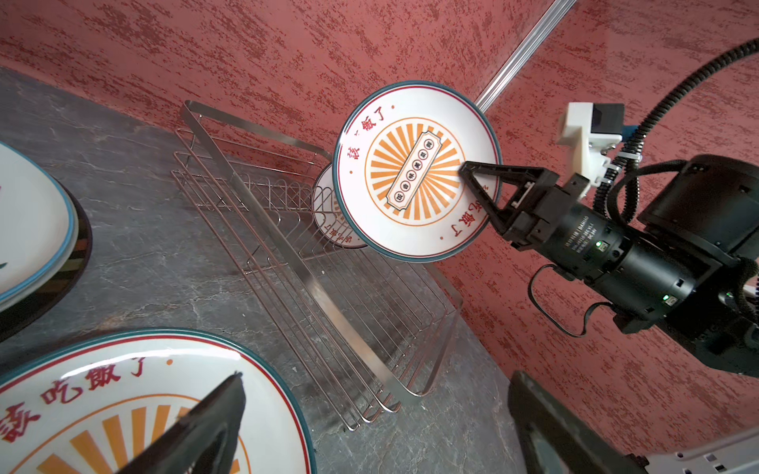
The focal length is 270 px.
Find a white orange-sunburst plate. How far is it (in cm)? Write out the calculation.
Position in the image: (415, 117)
Endpoints: (395, 257), (434, 83)
Size in the image = √((434 - 395)² + (257 - 83)²) = 178 px
Physical size ≈ 18.2 cm
Depth = focal length · physical size / size in the image = 270 · 18.2 / 178 = 27.6 cm
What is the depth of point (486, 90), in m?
0.843
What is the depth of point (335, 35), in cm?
50.8
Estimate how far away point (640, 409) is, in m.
0.576
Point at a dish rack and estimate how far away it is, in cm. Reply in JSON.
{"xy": [365, 359], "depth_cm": 22.2}
